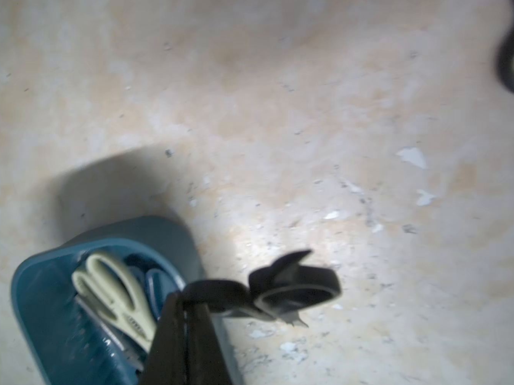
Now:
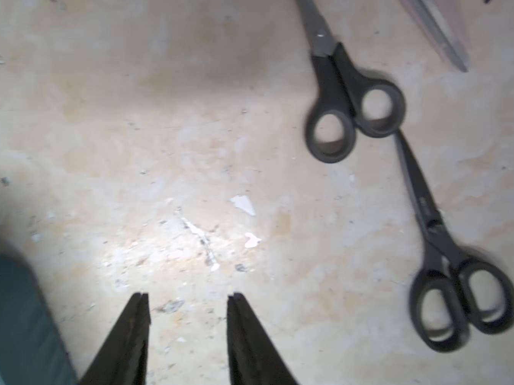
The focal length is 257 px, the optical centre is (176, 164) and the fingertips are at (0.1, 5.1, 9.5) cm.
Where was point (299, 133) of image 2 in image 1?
[489, 69]
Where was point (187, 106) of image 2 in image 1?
[346, 60]
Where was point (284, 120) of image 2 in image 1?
[467, 57]
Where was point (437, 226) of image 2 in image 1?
out of view
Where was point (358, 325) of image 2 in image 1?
out of view
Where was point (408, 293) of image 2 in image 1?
out of view
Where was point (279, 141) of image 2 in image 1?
[461, 82]
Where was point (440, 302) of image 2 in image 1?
out of view
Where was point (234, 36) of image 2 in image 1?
out of view
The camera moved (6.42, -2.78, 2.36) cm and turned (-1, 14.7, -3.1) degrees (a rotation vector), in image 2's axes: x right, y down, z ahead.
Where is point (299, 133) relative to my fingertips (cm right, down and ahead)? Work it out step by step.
Same point in image 1: (489, 69)
Lens distortion: small
With the camera's turn undone = (489, 69) rotated by (1, -14.7, 3.1) degrees = (367, 97)
Disparity in x = 367 - 299 = 68 px
Pixels from centre = 367 - 176 = 191 px
Depth = (focal length · move right - pixels from centre · move ahead) / disparity = (257 · 6.42 - 191 · 2.36) / 68 = (1649.94 - 450.76) / 68 = 1199.18 / 68 = 17.6 cm
Right of the camera = (x - centre x) · depth / focal length = (299 - 176) · 17.6 / 257 = 8.4 cm
Down from the camera = (y - centre y) · depth / focal length = (133 - 164) · 17.6 / 257 = -2.1 cm
From the fingertips = (right, down, depth) - fingertips = (8.4, -2.1, 17.6) - (0.1, 5.1, 9.5) = (8.3, -7.2, 8.1) cm
Would closing now pinch that exact spot? no
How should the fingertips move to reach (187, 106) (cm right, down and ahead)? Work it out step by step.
Same point in image 1: (346, 60)
Lens distortion: small
With the camera's turn undone = (346, 60) rotated by (1, -14.7, 3.1) degrees = (269, 74)
Disparity in x = 269 - 187 = 82 px
Pixels from centre = 269 - 176 = 93 px
Depth = (focal length · move right - pixels from centre · move ahead) / disparity = (257 · 6.42 - 93 · 2.36) / 82 = (1649.94 - 219.48) / 82 = 1430.46 / 82 = 17.4 cm
Right of the camera ≈ 0.7 cm
Down from the camera ≈ -3.6 cm
From the fingertips = (right, down, depth) - fingertips = (0.7, -3.6, 17.4) - (0.1, 5.1, 9.5) = (0.6, -8.7, 7.9) cm
Would closing now pinch that exact spot? no
